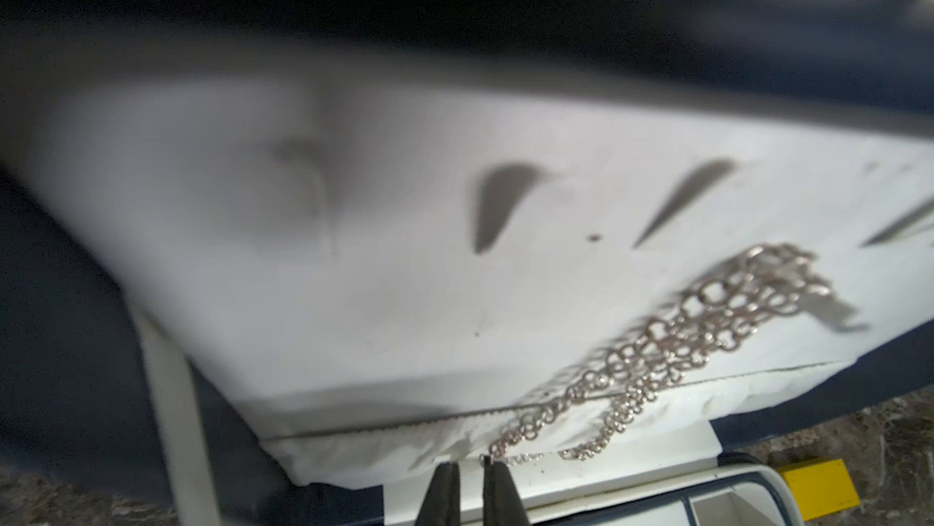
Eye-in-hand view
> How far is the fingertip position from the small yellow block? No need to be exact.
31 cm.
